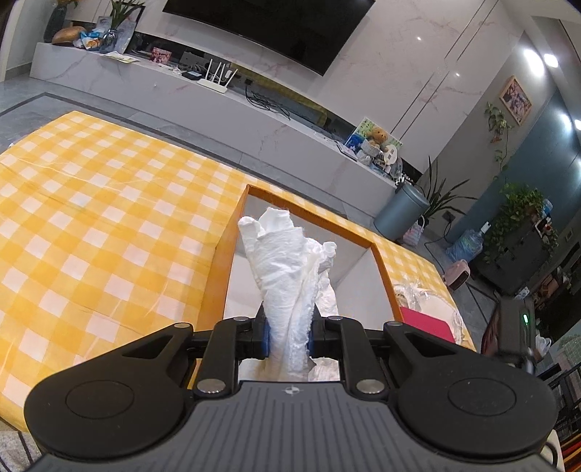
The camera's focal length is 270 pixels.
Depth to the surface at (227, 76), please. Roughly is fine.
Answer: Measured from the camera, the surface at (227, 76) is 58in away.
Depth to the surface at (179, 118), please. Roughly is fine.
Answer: Measured from the camera, the surface at (179, 118) is 57in away.
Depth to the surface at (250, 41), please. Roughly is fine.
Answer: Measured from the camera, the surface at (250, 41) is 54in away.
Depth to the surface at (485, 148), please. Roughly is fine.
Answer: Measured from the camera, the surface at (485, 148) is 73in away.
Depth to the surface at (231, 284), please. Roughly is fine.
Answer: Measured from the camera, the surface at (231, 284) is 13in away.
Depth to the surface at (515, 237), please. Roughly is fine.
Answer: Measured from the camera, the surface at (515, 237) is 84in away.
